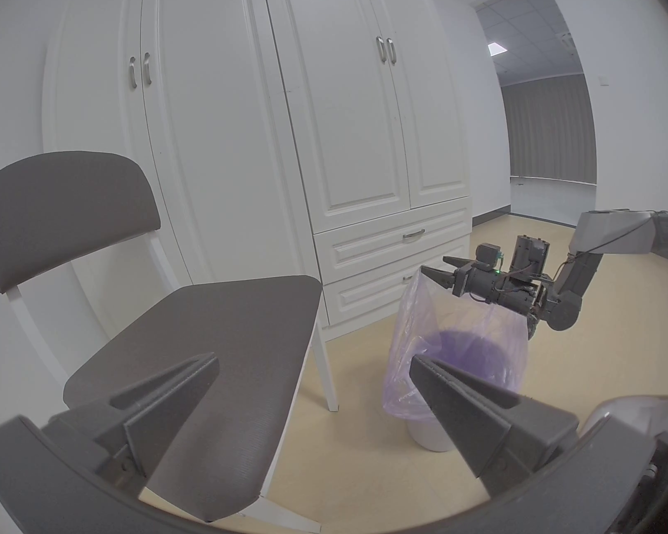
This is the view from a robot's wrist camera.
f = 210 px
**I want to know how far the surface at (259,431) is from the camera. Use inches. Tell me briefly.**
Close to 5.7 in.

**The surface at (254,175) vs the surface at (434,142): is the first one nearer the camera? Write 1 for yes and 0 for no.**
1

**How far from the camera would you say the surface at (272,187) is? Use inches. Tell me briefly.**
22.4 in or so.

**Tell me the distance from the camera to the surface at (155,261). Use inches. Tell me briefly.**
About 16.6 in.

